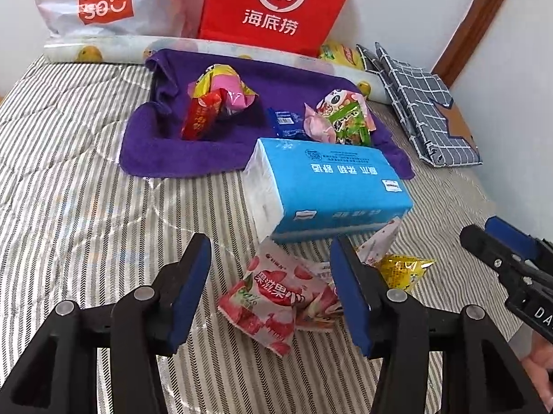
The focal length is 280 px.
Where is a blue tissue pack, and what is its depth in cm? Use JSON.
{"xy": [306, 191], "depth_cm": 22.4}
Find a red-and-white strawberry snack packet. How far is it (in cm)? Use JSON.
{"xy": [281, 295], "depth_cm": 18.4}
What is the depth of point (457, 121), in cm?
56.8
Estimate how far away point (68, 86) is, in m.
0.301
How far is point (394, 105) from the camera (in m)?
0.515
